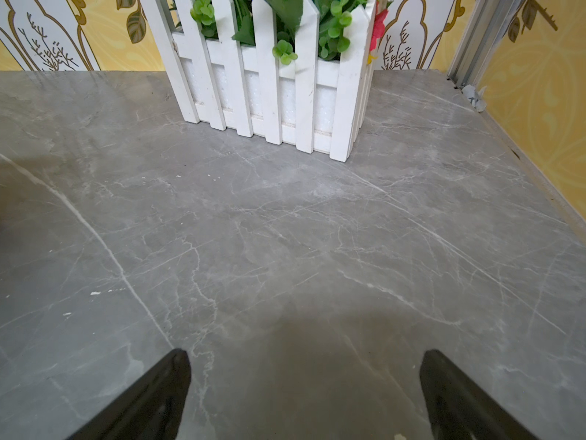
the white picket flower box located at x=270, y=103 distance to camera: 24.7 cm
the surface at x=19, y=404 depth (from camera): 13.6 cm
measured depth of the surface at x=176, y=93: 28.3 cm
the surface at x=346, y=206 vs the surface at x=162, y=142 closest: The surface at x=346, y=206
